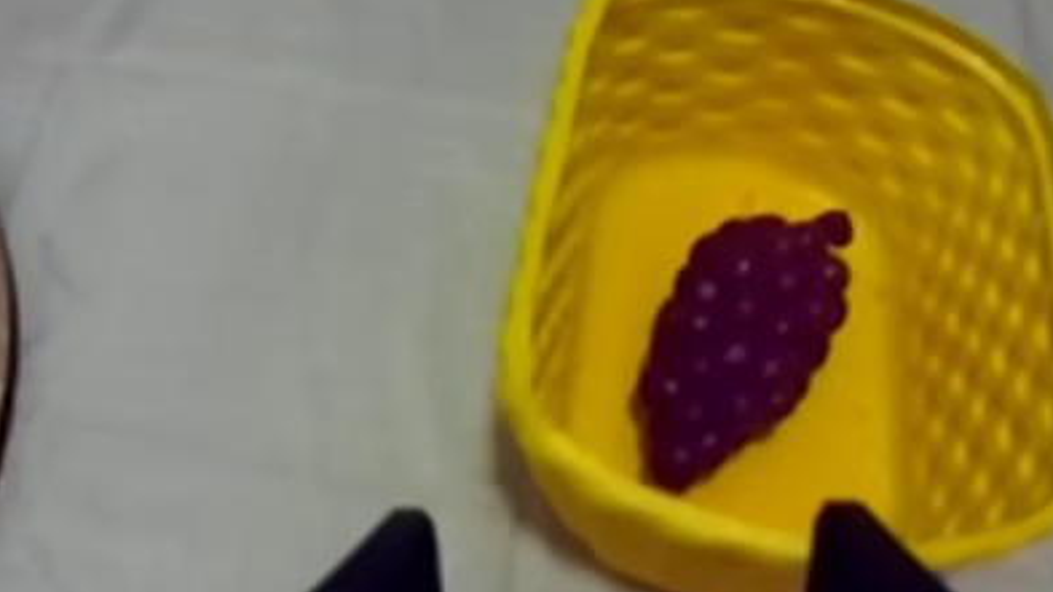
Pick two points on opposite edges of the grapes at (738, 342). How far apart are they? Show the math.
Real size ≈ 5.6 cm
Edges: (663, 305), (810, 378)
Apparent size = √((810 - 663)² + (378 - 305)²) = 164 px
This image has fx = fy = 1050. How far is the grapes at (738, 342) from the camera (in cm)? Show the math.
Depth = focal length × real size / apparent size = 1050 × 5.6 / 164 = 35.9 cm
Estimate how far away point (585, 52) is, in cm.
31.5
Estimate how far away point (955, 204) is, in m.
0.39
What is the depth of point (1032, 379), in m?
0.33
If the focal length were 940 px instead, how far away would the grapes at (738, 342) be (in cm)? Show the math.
Depth = focal length × real size / apparent size = 940 × 5.6 / 164 = 32.1 cm
